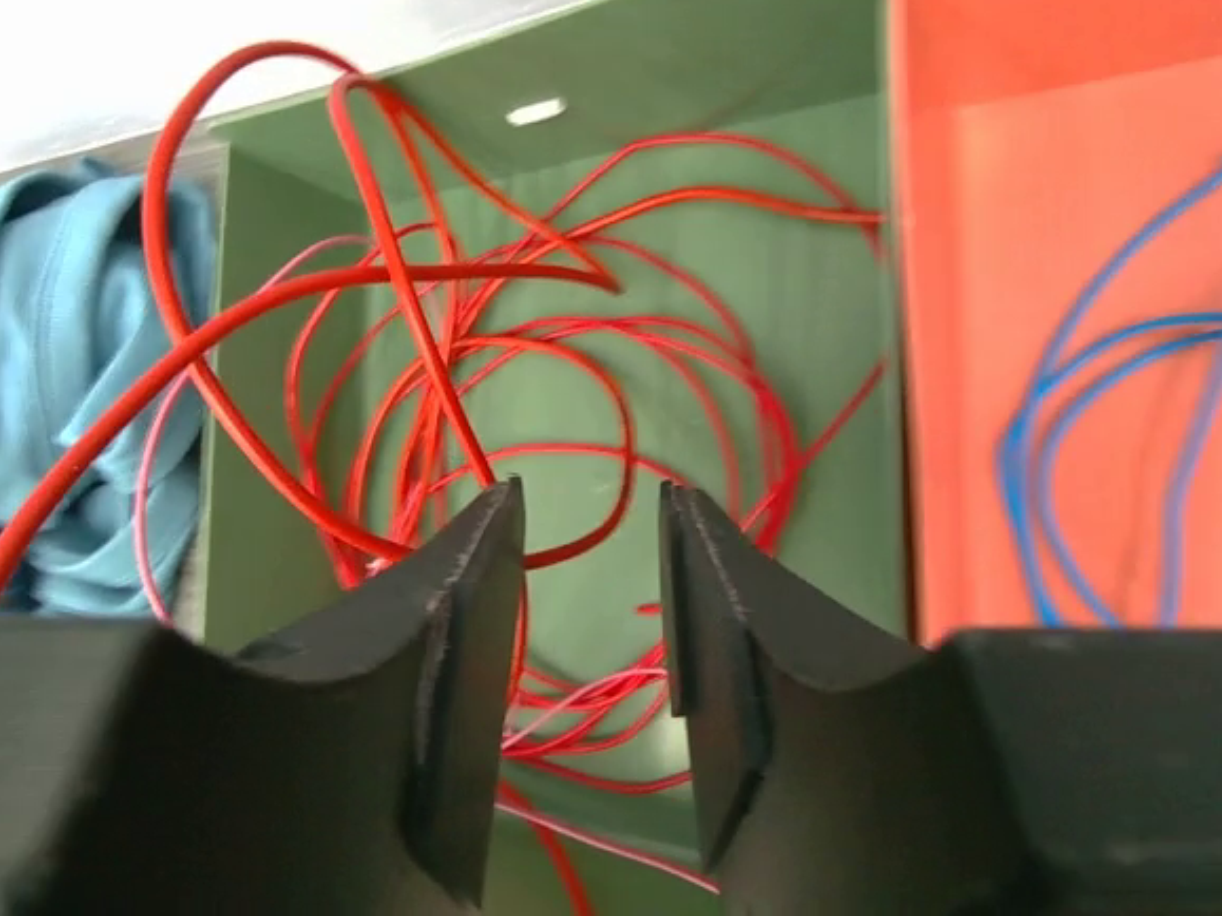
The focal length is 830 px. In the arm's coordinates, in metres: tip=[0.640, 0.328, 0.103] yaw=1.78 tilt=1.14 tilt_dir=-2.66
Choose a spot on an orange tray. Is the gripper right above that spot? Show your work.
Orange tray: at (1068, 157)
Going straight down, the gripper lands at: (731, 527)
Error right in the image ≈ 0.082 m
Error up in the image ≈ 0.079 m
Image right, in the arm's axes = (cos(yaw), sin(yaw)) = (cos(1.78), sin(1.78)) = (-0.208, 0.978)
Image up, in the arm's axes = (-sin(yaw), cos(yaw)) = (-0.978, -0.208)
Move = error right × image right + error up × image up = 0.082 × (-0.208, 0.978) + 0.079 × (-0.978, -0.208) = (-0.094, 0.064) m
Target = tip + move = (0.640, 0.328) + (-0.094, 0.064) = (0.546, 0.392) m
Distance to move = √((-0.094)² + 0.064²) = 0.114 m
Lined up (within 0.02 m)? 0.114 ≥ 0.02, so no
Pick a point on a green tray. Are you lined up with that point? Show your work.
Green tray: at (813, 220)
Going straight down, the gripper lands at: (731, 527)
Error right in the image ≈ 0.025 m
Error up in the image ≈ 0.075 m
Image right, in the arm's axes = (cos(yaw), sin(yaw)) = (cos(1.78), sin(1.78)) = (-0.208, 0.978)
Image up, in the arm's axes = (-sin(yaw), cos(yaw)) = (-0.978, -0.208)
Move = error right × image right + error up × image up = 0.025 × (-0.208, 0.978) + 0.075 × (-0.978, -0.208) = (-0.079, 0.009) m
Target = tip + move = (0.640, 0.328) + (-0.079, 0.009) = (0.561, 0.337) m
Distance to move = √((-0.079)² + 0.009²) = 0.080 m
Lined up (within 0.02 m)? 0.080 ≥ 0.02, so no
